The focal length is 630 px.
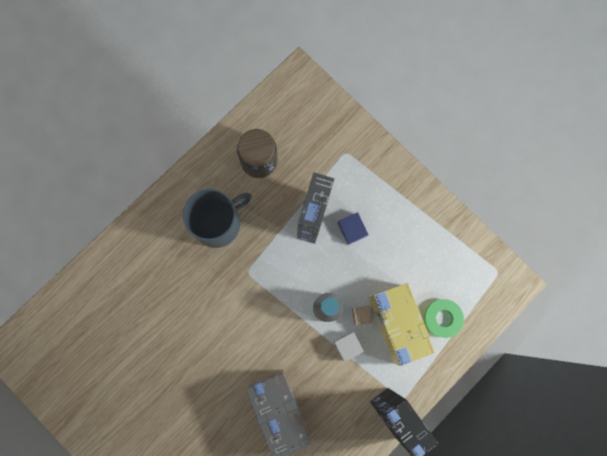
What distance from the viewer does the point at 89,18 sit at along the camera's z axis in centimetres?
207.4

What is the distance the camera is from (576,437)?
118.9 centimetres

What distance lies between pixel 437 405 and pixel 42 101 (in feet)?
5.138

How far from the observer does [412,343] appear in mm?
1096

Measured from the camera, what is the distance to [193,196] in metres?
1.085

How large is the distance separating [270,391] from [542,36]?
63.69 inches

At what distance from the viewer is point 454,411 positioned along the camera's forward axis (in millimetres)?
1878

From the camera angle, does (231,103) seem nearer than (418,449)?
No

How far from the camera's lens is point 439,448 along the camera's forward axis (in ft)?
5.681

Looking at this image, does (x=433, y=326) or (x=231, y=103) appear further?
(x=231, y=103)

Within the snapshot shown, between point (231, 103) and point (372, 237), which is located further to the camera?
point (231, 103)

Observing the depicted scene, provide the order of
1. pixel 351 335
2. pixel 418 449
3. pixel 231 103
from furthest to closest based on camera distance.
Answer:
pixel 231 103
pixel 351 335
pixel 418 449

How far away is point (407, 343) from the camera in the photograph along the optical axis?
1.096 meters

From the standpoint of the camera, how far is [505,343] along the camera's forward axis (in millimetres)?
1948

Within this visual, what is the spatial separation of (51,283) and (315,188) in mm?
532

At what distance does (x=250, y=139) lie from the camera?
1.113m

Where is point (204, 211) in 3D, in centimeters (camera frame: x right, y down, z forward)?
(-18.6, -3.1, 118.8)

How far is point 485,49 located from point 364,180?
1122 mm

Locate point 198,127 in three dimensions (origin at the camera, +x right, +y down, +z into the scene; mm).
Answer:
(-336, -321, 2028)

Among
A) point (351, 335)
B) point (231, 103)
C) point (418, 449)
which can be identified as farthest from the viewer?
point (231, 103)

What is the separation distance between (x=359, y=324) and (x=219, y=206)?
340 mm

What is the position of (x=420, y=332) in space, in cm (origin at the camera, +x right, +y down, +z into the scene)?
(20.4, 18.1, 109.9)

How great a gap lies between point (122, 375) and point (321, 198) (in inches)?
19.42
